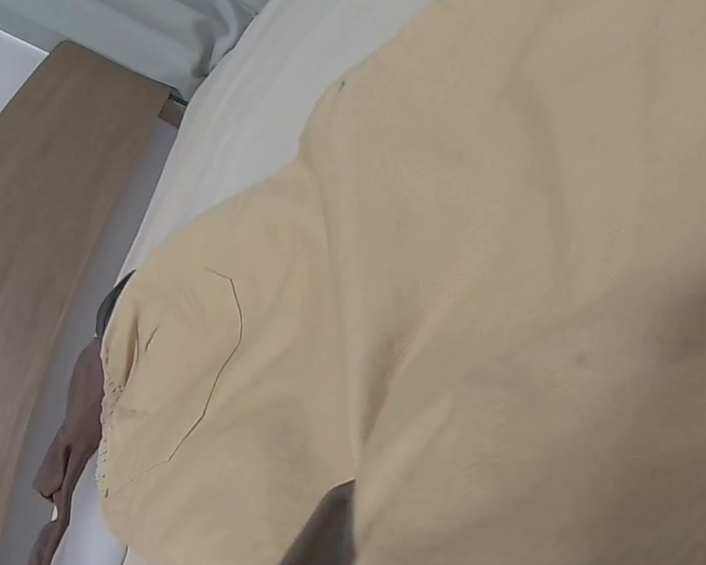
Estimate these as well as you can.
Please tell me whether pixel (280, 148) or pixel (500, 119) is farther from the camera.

pixel (280, 148)

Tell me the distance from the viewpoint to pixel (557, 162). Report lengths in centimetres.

9.9 cm

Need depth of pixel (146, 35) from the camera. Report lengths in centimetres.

111.5 cm

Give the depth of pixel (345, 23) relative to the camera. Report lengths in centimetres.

36.0 cm

